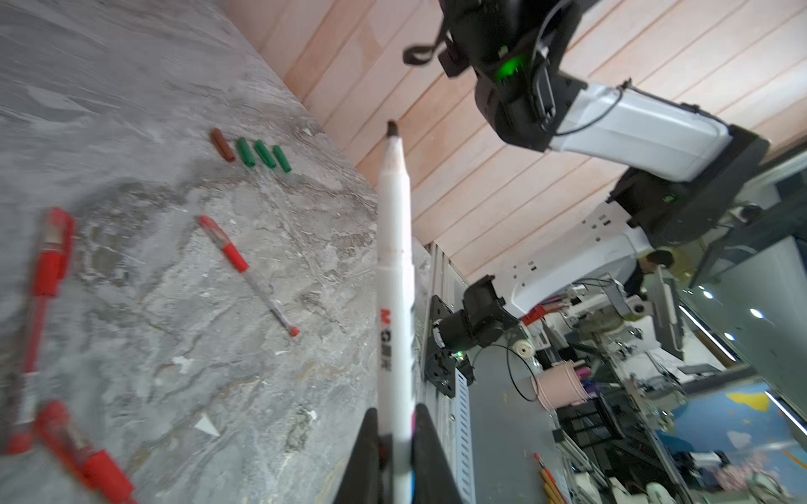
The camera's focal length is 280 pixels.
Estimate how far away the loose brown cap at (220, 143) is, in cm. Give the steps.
True size ≈ 4.5 cm
Endpoints: (212, 130), (232, 162)
Apparent size = √((232 - 212)² + (162 - 130)²) = 38 px
Distance from the camera = focal length · true size / apparent size = 280 · 4.5 / 38 = 33.2 cm
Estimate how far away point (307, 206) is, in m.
0.433
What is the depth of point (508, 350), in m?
0.776
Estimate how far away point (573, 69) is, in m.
0.554
